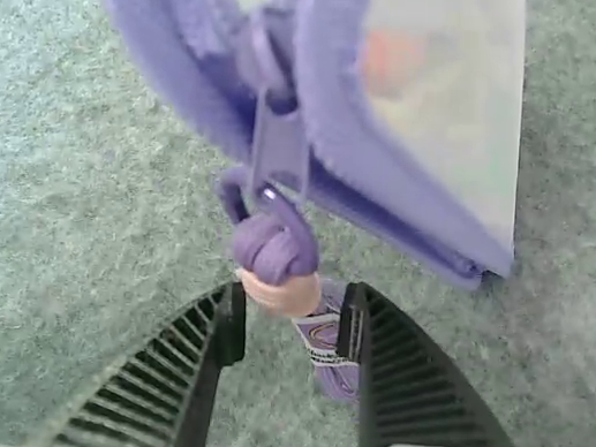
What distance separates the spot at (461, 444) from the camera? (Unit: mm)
In camera coordinates, the spot at (461, 444) has a depth of 84 millimeters.
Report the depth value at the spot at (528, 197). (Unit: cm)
The spot at (528, 197) is at a depth of 24.3 centimeters.
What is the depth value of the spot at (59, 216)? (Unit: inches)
The spot at (59, 216) is at a depth of 9.8 inches.
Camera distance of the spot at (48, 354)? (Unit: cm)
The range from the camera to the spot at (48, 354) is 22.0 centimeters.
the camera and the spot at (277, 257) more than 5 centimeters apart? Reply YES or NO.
YES.
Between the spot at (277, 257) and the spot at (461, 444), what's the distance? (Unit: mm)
The vector from the spot at (277, 257) to the spot at (461, 444) has a length of 50 millimeters.
